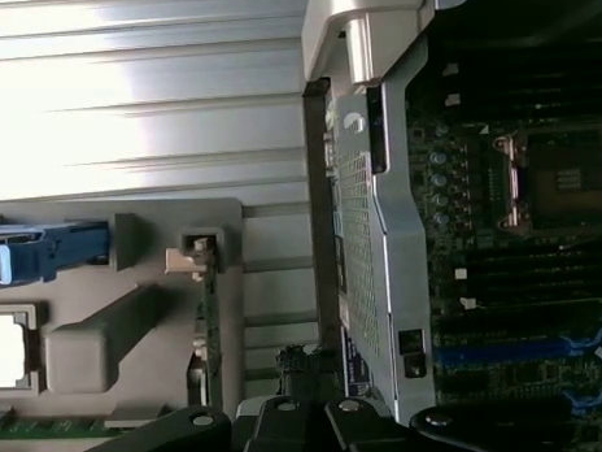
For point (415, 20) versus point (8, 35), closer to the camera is point (415, 20).
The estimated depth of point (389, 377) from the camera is 8.3 inches.
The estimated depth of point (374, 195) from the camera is 8.7 inches.
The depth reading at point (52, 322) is 14.2 inches.
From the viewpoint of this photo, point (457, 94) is 13.3 inches away.
